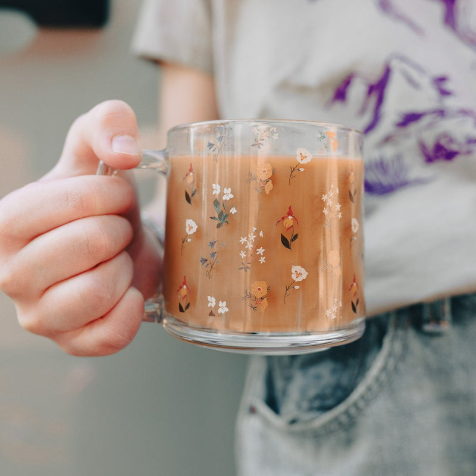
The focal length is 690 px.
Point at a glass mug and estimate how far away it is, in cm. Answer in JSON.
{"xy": [262, 236], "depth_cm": 28.9}
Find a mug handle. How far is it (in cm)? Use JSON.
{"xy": [163, 169], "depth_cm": 32.8}
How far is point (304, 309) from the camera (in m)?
0.29
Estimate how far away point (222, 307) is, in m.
0.29
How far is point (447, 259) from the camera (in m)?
0.35
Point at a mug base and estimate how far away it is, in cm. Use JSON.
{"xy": [264, 338], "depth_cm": 28.9}
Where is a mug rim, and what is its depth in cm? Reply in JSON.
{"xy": [266, 122], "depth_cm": 28.8}
